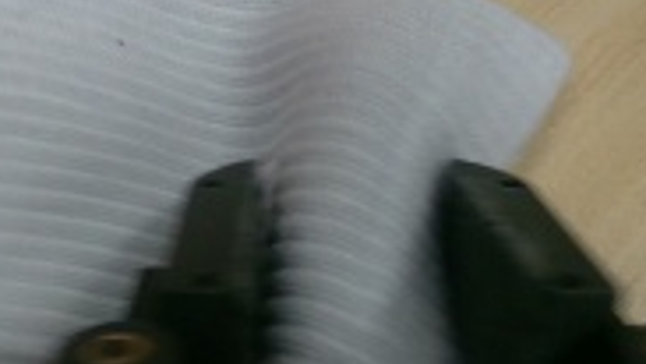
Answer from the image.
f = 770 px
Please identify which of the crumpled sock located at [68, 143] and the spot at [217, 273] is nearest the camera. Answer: Should be the spot at [217, 273].
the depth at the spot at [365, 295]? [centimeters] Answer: About 9cm.
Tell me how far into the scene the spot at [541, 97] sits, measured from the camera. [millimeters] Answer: That's 120mm.
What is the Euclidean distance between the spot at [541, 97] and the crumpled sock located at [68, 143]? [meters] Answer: About 0.07m apart.
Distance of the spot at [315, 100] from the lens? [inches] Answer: Depth: 4in.
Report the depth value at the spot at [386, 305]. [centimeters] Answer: Estimated at 9cm.
